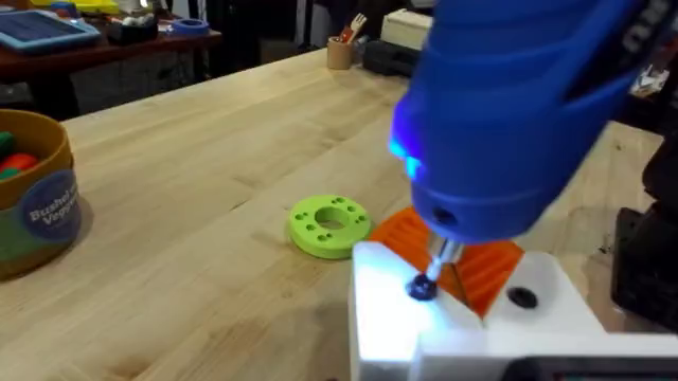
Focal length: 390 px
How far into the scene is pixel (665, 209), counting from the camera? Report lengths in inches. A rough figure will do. About 16 in.
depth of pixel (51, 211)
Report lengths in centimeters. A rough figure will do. About 33 cm.
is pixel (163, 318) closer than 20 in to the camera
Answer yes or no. Yes.
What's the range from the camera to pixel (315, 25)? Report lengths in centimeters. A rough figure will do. About 236 cm.
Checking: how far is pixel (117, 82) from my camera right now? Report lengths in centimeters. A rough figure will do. About 243 cm.
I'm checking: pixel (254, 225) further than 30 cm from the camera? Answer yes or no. Yes.
